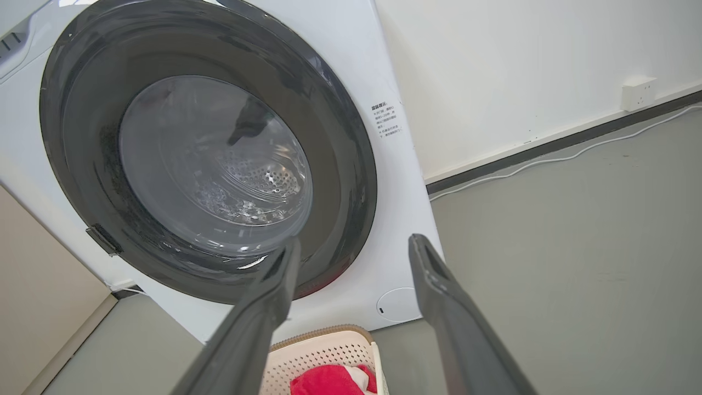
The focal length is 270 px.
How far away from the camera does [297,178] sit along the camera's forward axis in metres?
0.426

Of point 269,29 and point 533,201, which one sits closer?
point 269,29

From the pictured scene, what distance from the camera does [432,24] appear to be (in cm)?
69.1

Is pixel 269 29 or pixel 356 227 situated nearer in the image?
pixel 269 29

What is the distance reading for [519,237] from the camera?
2.219 ft

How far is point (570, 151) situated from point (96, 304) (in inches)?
75.92

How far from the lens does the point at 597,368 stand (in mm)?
419

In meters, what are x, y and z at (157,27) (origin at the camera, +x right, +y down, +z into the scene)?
(-0.210, -0.185, 0.282)

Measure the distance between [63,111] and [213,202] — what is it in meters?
0.229

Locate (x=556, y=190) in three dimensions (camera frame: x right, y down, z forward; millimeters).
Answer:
(575, -21, 745)

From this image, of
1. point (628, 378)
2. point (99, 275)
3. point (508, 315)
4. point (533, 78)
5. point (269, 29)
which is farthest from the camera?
point (99, 275)

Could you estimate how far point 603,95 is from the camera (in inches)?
32.09

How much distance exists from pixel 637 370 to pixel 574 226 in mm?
326

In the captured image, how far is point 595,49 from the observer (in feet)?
2.436

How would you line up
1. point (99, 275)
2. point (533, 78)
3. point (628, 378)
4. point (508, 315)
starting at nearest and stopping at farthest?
point (628, 378), point (508, 315), point (533, 78), point (99, 275)

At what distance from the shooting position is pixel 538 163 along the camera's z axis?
86.1 cm

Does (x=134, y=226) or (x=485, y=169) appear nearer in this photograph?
(x=134, y=226)

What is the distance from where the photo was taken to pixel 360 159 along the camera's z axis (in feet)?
1.151

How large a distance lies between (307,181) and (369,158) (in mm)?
108

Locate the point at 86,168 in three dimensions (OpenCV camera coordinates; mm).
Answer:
(-397, -44, 391)

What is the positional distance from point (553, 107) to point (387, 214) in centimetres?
76.5

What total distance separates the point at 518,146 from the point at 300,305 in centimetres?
84.6

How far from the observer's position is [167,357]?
835 mm
